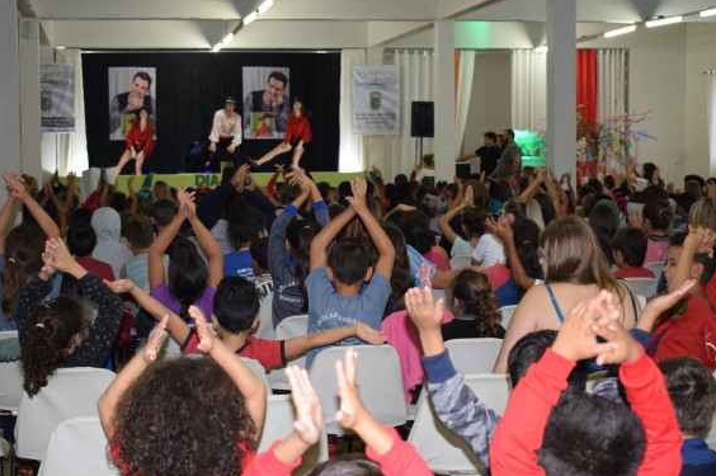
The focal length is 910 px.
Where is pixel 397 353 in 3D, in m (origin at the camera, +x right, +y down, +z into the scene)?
(0.17, 0.50, 3.94)

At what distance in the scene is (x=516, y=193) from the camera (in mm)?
10184

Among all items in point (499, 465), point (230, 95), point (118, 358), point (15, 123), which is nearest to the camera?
point (499, 465)

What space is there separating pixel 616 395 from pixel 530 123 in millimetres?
16970

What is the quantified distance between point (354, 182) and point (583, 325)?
289 cm

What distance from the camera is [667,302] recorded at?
6.98ft

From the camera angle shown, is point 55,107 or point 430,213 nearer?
point 430,213

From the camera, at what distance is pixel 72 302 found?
11.5 feet

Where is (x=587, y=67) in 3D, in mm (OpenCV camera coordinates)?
(4791, -3558, 19173)

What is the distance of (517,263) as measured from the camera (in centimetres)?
487

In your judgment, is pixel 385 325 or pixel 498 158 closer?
pixel 385 325

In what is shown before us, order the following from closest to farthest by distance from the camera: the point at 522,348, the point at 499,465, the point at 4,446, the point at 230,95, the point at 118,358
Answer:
the point at 499,465 → the point at 522,348 → the point at 4,446 → the point at 118,358 → the point at 230,95

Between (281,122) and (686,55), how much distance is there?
29.0ft

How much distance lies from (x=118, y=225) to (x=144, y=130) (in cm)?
1081

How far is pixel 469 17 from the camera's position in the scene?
13963 millimetres

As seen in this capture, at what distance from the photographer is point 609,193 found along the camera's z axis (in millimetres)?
10386

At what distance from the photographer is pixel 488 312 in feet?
13.1

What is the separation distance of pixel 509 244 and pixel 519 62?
14.3 metres

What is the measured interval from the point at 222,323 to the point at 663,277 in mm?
2641

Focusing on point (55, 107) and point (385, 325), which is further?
point (55, 107)

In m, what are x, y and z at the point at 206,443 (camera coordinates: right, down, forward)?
(-0.34, 0.46, 2.04)

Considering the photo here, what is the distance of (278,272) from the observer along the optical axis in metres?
5.00

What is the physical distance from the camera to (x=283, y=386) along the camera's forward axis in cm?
444
